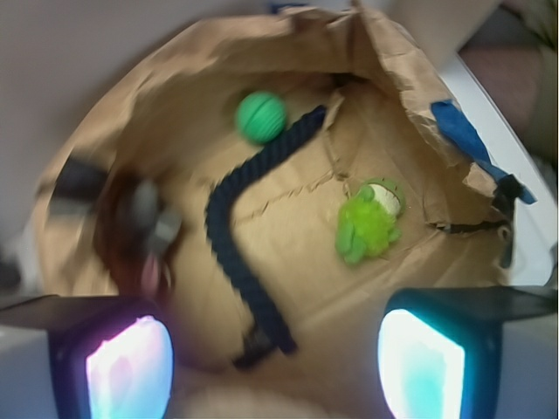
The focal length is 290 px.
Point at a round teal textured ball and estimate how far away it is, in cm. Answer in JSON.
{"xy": [261, 117], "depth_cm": 23.1}
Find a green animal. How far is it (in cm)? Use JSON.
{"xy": [369, 223], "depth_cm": 20.6}
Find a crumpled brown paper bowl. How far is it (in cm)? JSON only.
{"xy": [175, 113], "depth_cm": 23.0}
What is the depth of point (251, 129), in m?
0.24
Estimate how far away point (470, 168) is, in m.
0.14
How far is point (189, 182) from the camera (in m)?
0.26
